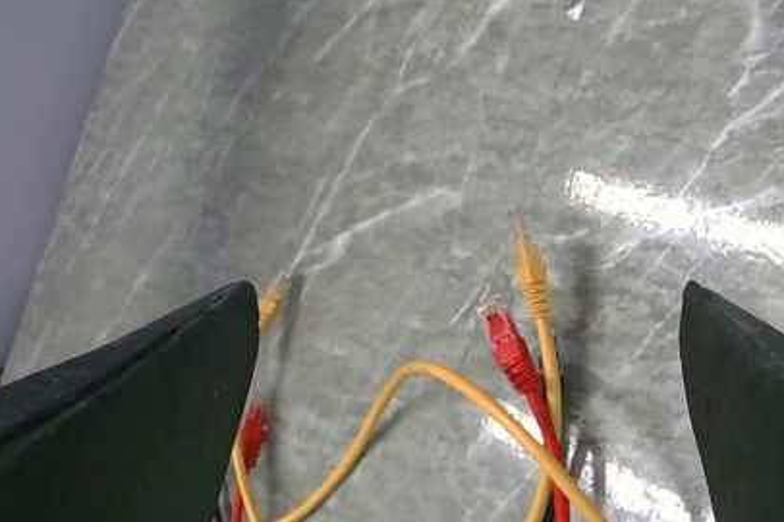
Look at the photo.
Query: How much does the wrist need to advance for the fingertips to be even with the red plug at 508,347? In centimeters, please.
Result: 7.8 cm
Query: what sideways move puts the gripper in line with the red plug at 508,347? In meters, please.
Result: Right by 0.012 m
